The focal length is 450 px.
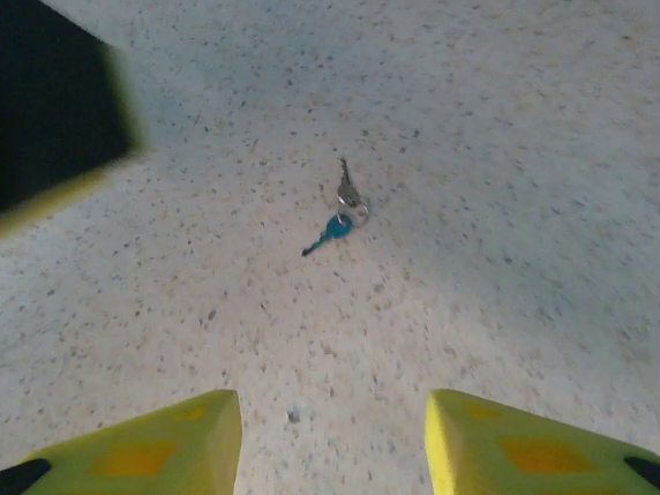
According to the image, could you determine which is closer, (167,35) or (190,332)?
(190,332)

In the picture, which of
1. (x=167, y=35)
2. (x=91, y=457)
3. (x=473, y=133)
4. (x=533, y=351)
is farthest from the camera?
(x=167, y=35)

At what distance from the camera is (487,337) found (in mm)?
210

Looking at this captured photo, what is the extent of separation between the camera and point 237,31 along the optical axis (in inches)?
10.61

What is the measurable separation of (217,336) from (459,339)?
0.118m

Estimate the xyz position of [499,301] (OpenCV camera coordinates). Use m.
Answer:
(0.079, 0.025, 0.213)

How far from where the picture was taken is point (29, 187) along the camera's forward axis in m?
0.104

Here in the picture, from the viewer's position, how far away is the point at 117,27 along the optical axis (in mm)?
283

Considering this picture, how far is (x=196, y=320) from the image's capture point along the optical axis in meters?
0.231

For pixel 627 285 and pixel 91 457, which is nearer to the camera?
pixel 91 457

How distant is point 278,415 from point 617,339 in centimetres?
15.8

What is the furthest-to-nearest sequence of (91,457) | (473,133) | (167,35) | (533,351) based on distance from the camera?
1. (167,35)
2. (473,133)
3. (533,351)
4. (91,457)

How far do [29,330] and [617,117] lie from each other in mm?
328

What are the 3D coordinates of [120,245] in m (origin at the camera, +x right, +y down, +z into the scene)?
(-0.115, -0.001, 0.246)

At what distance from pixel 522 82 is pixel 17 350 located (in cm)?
30.5

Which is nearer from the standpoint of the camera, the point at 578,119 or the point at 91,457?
the point at 91,457

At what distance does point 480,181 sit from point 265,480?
17.7cm

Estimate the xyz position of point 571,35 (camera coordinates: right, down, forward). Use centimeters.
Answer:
(12.9, -11.4, 24.0)

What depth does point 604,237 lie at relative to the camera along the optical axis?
213mm

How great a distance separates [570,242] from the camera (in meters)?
0.215

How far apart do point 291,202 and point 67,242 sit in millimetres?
130

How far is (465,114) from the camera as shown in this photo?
0.778 ft

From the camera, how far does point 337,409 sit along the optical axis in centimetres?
21.1
